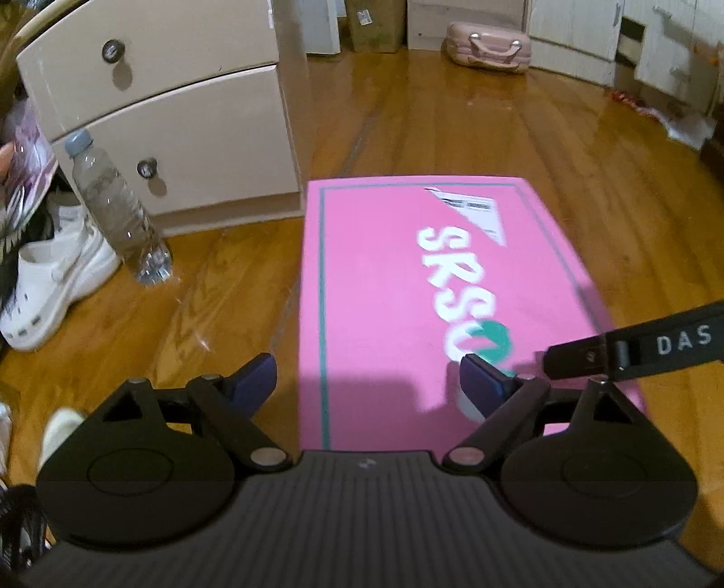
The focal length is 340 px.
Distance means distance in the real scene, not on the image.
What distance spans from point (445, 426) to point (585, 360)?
0.241 ft

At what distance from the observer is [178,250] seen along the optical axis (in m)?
0.415

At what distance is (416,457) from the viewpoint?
0.199 feet

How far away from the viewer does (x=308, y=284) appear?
0.676 feet

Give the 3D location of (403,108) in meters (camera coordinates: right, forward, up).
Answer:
(0.082, 0.667, 0.373)

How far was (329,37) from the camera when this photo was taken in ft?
3.160

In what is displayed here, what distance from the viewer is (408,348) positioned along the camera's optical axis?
0.582 feet

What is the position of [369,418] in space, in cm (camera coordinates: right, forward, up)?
(0.2, 15.3, -6.7)

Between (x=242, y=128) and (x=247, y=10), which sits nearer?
(x=247, y=10)

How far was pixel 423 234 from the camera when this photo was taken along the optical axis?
0.233 meters

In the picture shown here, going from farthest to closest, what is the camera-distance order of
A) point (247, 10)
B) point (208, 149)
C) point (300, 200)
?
point (300, 200), point (208, 149), point (247, 10)

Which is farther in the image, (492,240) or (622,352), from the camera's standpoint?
(492,240)

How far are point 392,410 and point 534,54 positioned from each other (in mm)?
1343

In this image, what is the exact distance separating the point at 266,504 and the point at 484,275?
19.3 cm

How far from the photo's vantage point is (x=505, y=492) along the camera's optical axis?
4.7 cm

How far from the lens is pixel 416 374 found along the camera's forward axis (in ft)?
0.551

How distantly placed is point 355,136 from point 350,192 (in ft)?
1.223

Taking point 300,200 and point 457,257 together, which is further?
point 300,200

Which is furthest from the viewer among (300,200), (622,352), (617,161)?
(617,161)

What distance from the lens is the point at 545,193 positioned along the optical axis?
0.453 m

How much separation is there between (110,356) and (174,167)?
0.237 meters

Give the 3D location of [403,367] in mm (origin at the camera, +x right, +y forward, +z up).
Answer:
(20, 170, -46)

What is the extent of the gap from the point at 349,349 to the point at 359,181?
15.5 centimetres
